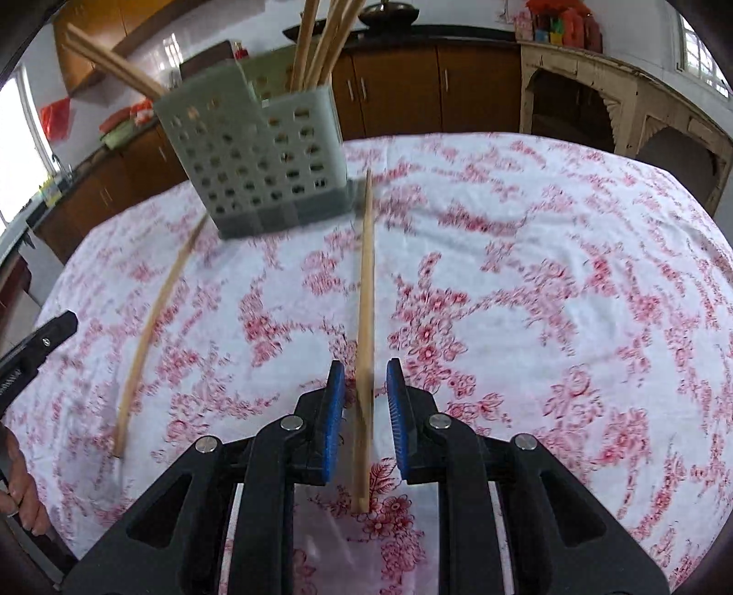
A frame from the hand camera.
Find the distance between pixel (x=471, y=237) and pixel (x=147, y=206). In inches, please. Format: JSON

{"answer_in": 19.0}

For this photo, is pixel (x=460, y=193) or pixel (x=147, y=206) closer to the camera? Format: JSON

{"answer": "pixel (x=460, y=193)"}

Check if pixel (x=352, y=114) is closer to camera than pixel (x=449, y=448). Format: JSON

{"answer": false}

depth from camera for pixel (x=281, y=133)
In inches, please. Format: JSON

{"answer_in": 6.3}

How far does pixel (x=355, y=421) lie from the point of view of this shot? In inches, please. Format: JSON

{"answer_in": 4.7}

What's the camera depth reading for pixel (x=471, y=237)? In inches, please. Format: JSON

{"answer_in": 7.3}

